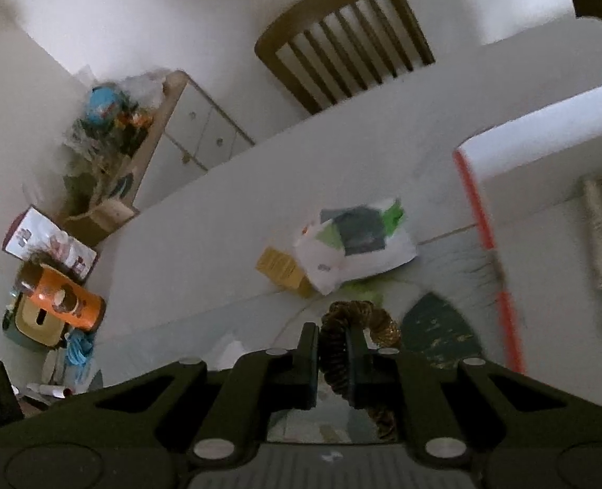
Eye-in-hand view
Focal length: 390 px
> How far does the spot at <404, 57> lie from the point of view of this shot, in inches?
Around 43 in.
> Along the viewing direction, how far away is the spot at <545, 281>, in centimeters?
Around 28 cm.
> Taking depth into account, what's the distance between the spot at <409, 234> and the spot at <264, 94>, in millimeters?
Around 1172 mm.
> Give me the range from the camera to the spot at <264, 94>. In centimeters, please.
Around 139 cm.
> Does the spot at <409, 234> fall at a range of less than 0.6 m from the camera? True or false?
True.
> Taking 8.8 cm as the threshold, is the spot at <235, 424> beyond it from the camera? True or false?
False.
